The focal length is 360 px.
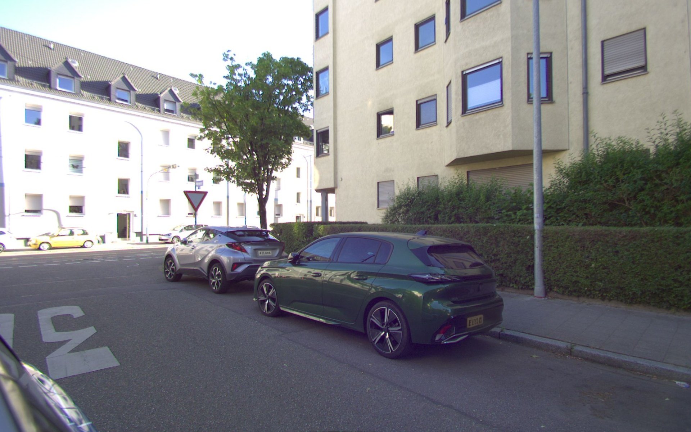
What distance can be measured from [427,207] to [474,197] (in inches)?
59.9

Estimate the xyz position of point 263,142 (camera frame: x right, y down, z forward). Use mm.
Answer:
(-4169, -3841, 19620)

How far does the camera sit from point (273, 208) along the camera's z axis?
40.9m

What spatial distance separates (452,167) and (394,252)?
8267 mm

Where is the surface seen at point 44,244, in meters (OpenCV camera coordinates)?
(-19.07, 1.84, 23.14)

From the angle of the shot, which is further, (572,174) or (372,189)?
(372,189)

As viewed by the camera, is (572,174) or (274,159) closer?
(572,174)

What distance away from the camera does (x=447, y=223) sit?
9.76 metres

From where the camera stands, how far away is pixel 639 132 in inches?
322

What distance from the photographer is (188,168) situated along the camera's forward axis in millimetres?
33896

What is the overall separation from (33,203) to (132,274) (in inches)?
819

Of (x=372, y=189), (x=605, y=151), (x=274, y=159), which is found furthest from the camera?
(x=274, y=159)

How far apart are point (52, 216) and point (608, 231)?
1272 inches

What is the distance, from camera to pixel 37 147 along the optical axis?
25.5 meters

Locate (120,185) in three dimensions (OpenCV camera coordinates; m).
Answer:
(-20.62, -2.65, 33.64)

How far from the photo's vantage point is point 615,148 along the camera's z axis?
22.8 ft

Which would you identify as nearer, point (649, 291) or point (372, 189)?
point (649, 291)

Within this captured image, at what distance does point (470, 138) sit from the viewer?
1018 cm

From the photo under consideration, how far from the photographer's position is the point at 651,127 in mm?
8025

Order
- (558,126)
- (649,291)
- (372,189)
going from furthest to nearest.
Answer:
1. (372,189)
2. (558,126)
3. (649,291)

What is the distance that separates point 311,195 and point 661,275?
40.9 meters

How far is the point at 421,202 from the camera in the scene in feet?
35.9

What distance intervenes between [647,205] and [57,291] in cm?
1241
